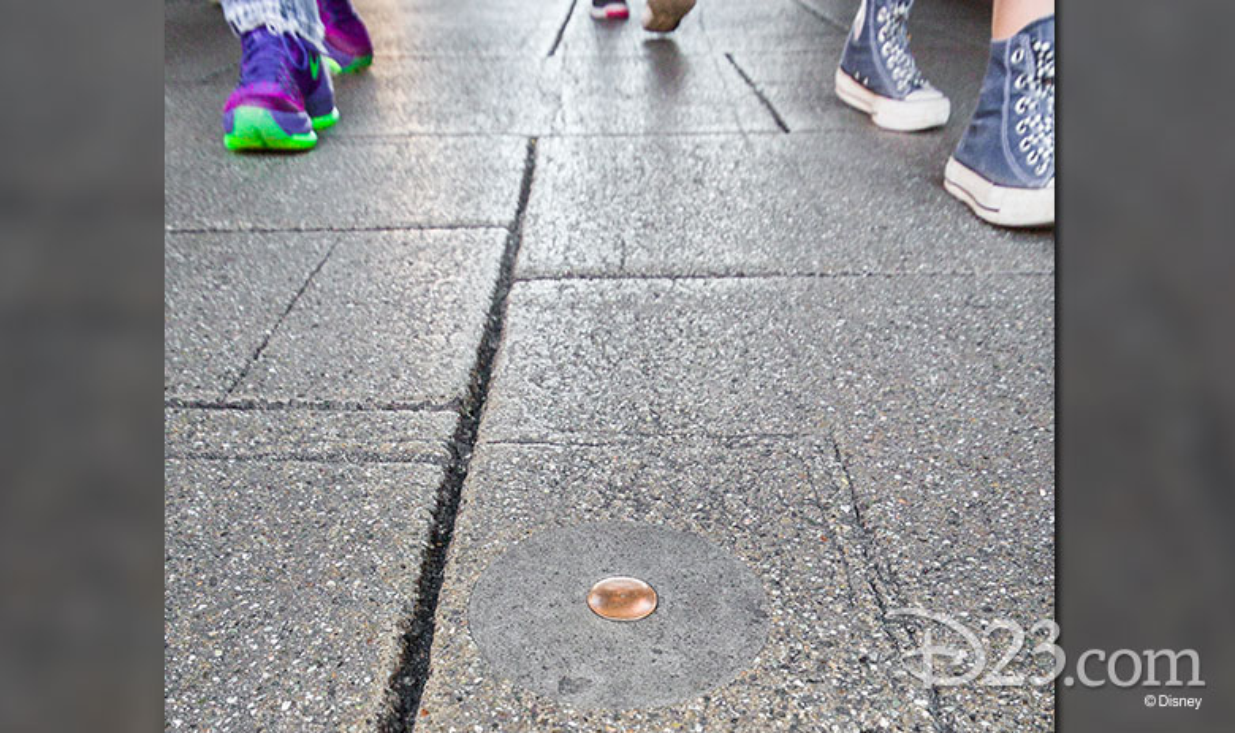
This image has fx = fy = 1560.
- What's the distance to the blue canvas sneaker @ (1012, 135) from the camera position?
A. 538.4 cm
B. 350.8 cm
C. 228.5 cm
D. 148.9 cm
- D
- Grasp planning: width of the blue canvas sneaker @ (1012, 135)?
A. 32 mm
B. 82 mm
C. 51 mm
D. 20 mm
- B
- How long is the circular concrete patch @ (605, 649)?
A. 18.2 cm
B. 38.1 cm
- A
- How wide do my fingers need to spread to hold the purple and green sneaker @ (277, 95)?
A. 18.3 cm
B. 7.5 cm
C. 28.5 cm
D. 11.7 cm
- D
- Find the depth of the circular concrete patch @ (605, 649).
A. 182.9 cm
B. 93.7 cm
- B
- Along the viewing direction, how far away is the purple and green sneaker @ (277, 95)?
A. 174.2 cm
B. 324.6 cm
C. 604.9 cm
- A
